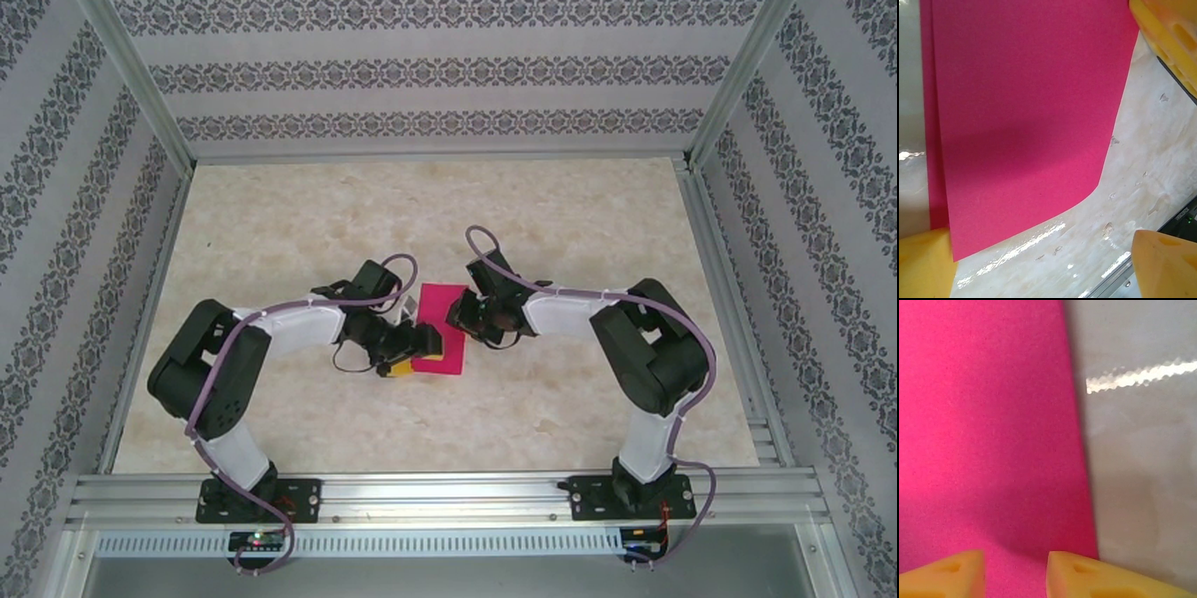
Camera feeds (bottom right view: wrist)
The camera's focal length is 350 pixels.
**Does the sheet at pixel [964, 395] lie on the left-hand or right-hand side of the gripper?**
left

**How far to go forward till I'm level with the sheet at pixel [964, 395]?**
20 millimeters

